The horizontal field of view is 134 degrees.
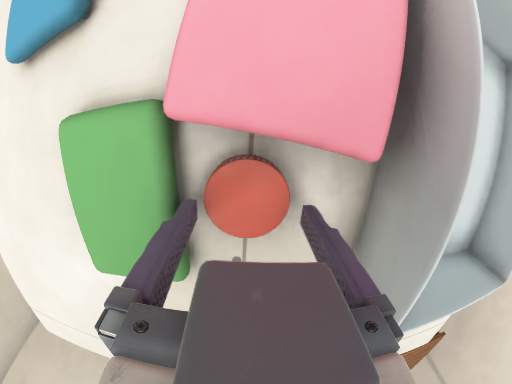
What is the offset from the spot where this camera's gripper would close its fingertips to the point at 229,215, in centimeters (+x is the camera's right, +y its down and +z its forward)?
(-1.6, 0.3, 0.0)

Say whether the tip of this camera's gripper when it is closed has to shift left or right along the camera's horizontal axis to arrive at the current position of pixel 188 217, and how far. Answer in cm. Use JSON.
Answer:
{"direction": "left", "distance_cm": 3.9}

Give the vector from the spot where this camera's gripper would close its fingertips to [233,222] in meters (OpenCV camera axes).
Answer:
(-0.013, 0.008, 0.002)

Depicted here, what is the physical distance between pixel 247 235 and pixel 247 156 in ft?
0.207

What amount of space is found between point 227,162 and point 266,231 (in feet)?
0.207

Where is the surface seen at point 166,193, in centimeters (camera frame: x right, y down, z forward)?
(-6.5, 0.1, 15.0)

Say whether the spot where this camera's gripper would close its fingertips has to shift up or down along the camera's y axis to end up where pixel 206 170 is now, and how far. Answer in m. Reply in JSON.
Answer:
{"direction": "up", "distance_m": 0.033}

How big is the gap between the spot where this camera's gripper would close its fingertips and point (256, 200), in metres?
0.011

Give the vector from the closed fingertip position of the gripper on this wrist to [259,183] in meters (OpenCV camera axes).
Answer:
(0.007, -0.022, -0.008)

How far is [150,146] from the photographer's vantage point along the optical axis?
5.30 inches

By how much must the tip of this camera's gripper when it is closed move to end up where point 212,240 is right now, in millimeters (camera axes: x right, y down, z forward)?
(-35, 29, 28)

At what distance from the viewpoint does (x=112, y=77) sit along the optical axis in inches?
5.48

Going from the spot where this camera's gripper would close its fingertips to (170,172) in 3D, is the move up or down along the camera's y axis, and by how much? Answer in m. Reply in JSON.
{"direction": "up", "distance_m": 0.030}

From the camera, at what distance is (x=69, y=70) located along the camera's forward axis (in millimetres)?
130

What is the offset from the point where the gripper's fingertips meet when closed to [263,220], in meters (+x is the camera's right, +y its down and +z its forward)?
(0.011, 0.007, 0.003)

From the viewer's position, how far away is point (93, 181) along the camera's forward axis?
140 millimetres

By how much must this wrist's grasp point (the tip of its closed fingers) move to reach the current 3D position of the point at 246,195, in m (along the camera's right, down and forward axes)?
(-0.002, -0.013, -0.005)

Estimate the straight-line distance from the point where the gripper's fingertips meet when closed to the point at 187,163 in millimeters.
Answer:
63

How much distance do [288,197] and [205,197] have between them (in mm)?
63

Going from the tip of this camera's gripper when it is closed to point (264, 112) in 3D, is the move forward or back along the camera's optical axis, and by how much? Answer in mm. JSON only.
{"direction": "back", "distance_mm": 65}
